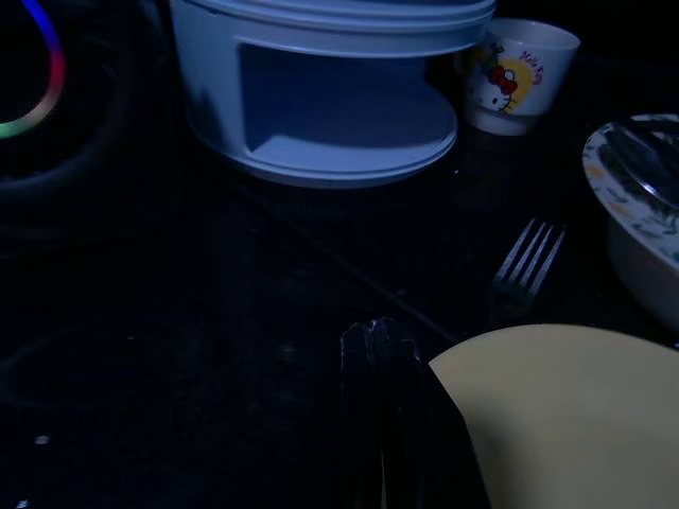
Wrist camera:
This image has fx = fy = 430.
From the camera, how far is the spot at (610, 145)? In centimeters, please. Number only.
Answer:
25
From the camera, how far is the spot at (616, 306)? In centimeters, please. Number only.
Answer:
24
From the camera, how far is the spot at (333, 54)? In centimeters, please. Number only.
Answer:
24
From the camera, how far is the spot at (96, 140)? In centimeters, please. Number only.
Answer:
22
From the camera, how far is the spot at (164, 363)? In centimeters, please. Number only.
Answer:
20
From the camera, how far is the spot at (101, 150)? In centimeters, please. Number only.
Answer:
22
